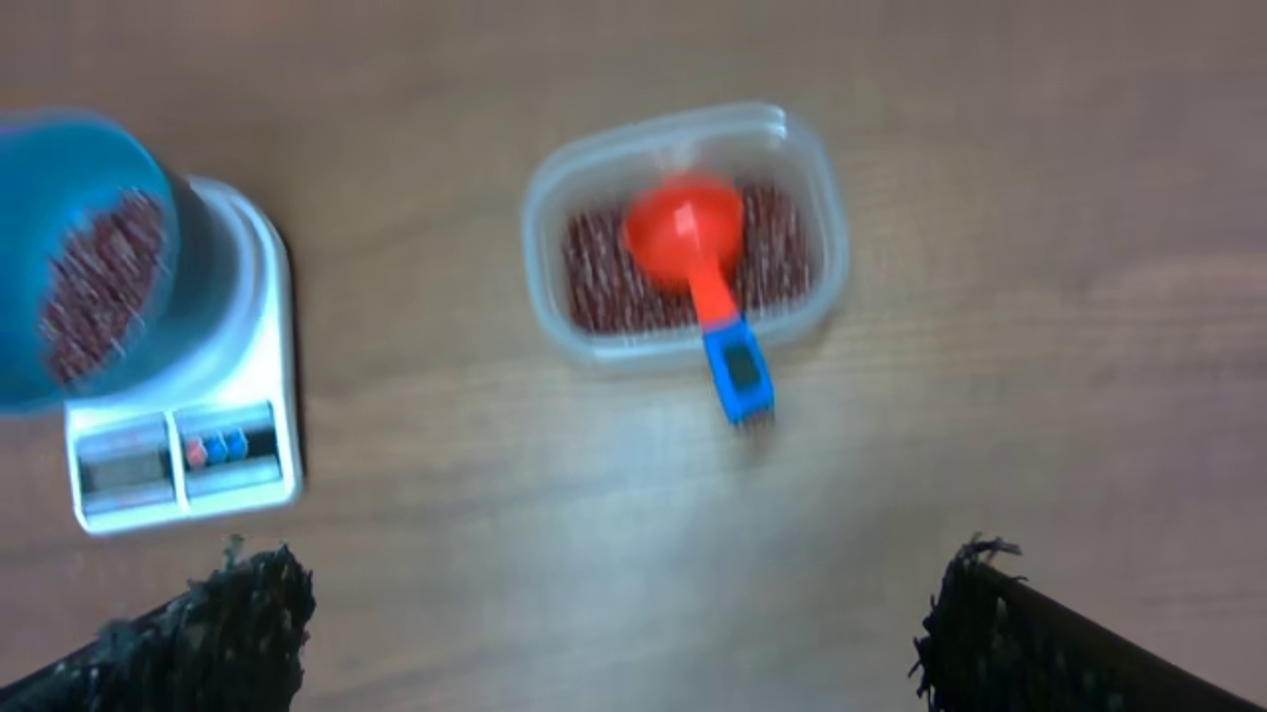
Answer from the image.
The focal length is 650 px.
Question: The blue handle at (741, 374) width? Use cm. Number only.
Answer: 2.3

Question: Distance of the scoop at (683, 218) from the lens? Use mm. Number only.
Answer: 351

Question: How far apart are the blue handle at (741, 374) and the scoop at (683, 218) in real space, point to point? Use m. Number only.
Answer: 0.105

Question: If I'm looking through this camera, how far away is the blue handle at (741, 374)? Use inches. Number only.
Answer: 11.4

